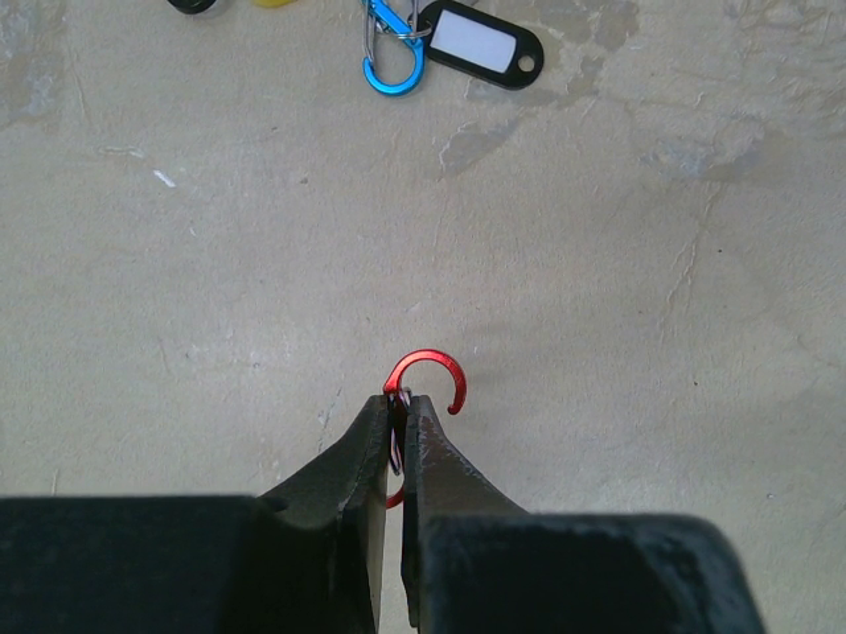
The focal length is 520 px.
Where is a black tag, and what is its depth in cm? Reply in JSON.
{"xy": [480, 45], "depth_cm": 18.7}
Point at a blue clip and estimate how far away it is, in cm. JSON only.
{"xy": [406, 32], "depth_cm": 18.3}
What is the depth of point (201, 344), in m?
0.195
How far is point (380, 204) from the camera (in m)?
0.193
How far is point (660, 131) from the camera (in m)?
0.190
